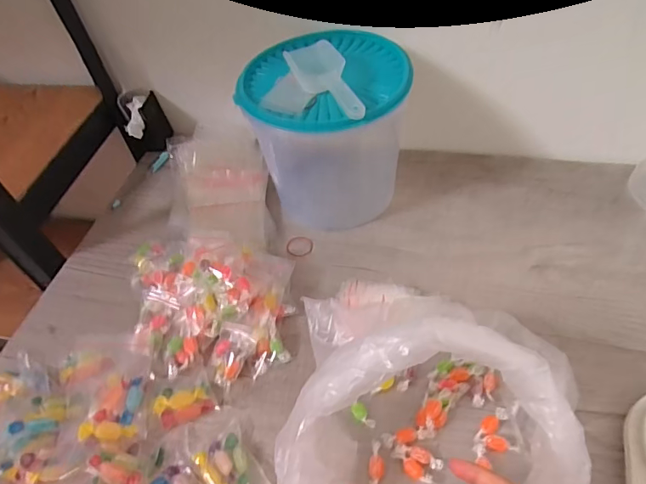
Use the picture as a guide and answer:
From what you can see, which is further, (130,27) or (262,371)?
(130,27)

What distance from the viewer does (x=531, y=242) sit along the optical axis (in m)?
0.612

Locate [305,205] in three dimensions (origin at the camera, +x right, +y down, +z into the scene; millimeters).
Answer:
(-24, -51, 666)

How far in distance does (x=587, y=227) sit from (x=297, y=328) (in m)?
0.396

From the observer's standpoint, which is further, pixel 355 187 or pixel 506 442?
pixel 355 187

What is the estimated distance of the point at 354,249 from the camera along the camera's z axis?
0.644 meters

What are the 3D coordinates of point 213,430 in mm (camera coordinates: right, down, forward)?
(-113, 196, 498)

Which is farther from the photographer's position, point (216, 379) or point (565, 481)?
point (216, 379)

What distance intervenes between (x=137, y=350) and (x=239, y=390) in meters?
0.141

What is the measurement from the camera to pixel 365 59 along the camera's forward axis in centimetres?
59.4

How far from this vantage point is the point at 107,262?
2.225ft

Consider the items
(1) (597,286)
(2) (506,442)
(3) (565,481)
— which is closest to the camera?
(3) (565,481)

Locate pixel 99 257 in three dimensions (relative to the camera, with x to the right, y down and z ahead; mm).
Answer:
(-316, 22, 684)

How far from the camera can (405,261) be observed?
0.620m

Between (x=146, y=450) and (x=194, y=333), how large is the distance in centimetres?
12.8

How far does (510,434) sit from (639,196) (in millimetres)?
321

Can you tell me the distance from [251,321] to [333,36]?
0.395 m

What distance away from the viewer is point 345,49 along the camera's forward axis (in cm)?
62.0

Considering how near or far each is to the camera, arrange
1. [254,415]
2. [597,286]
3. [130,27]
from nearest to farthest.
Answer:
1. [254,415]
2. [597,286]
3. [130,27]

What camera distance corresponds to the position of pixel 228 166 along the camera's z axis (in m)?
0.686

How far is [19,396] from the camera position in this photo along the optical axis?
526mm

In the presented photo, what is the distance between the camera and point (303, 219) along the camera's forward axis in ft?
2.221

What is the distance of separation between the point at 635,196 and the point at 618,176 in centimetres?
12.2
